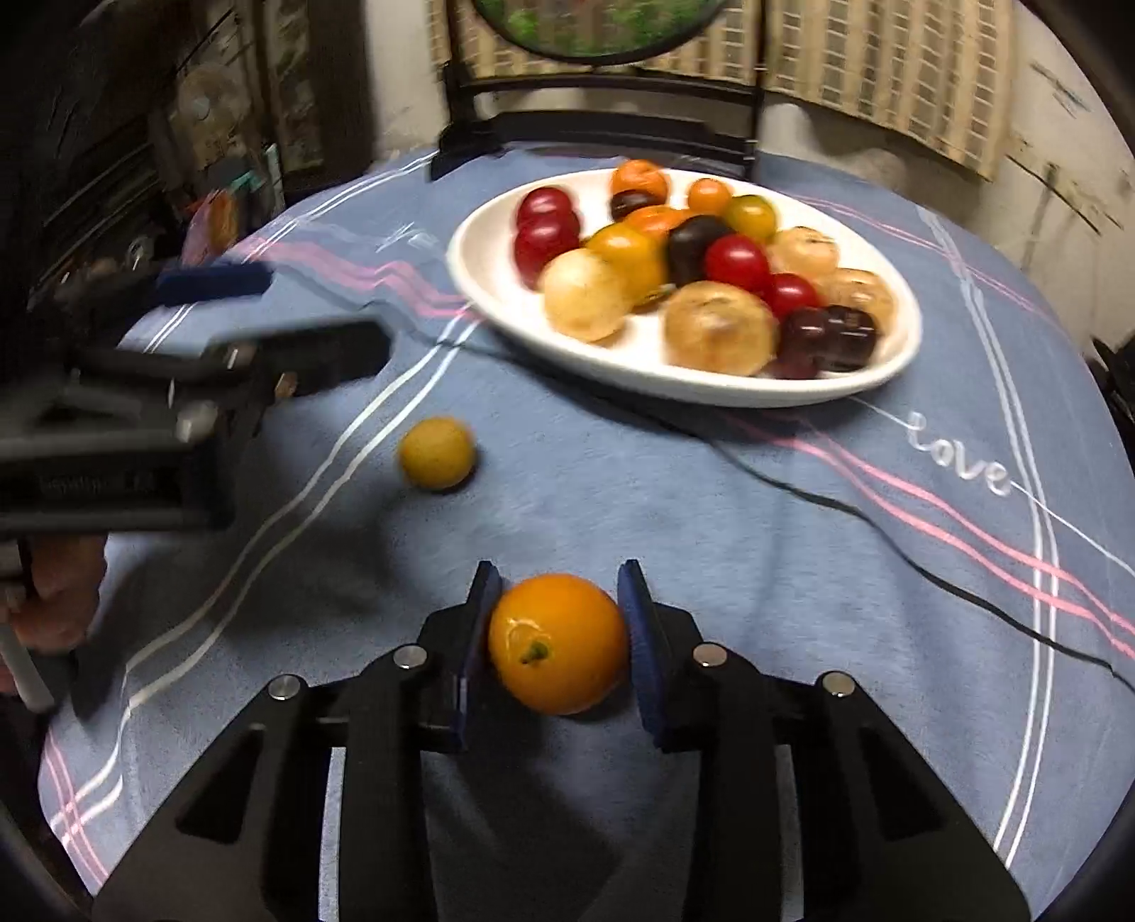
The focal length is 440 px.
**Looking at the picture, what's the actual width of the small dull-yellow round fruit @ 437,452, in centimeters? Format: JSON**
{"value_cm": 2.8}

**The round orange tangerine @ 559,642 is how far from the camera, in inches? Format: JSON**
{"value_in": 3.3}

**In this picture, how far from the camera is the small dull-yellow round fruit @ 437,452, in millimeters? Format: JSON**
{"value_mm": 140}

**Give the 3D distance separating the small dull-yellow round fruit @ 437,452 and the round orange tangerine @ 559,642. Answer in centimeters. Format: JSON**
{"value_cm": 8.0}

